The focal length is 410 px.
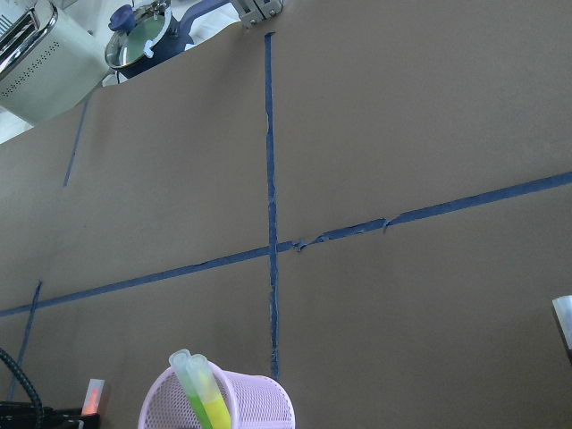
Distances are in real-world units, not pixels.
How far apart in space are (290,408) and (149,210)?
0.333 m

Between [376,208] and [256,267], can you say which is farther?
[256,267]

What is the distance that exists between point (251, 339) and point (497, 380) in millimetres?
219

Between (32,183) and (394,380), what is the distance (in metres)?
0.723

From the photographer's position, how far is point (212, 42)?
0.669m

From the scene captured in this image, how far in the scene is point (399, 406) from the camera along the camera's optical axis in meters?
0.326

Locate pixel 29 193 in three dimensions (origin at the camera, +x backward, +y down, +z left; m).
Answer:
(-0.750, -0.036, 0.469)

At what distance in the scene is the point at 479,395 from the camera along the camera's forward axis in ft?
1.000

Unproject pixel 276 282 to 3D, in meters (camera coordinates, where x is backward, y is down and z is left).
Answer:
(-0.427, 0.072, 0.011)

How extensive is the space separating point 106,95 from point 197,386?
0.639 m

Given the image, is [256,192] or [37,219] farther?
[37,219]

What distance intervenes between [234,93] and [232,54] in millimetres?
82

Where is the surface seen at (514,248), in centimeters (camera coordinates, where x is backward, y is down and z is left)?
(-33.6, 2.8, -18.5)

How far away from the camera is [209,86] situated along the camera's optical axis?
624 mm

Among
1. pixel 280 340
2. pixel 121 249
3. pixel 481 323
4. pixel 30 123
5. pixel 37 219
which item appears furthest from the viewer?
pixel 30 123

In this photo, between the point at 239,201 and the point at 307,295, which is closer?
the point at 307,295

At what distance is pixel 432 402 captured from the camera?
12.48 inches

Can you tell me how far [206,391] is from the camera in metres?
0.300

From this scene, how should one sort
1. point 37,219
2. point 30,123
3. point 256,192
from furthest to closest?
point 30,123
point 37,219
point 256,192

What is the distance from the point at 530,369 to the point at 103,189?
0.596 metres

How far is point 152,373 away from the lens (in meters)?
0.453

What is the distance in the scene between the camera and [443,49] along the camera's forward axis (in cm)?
45.1

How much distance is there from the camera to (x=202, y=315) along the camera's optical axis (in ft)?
1.487
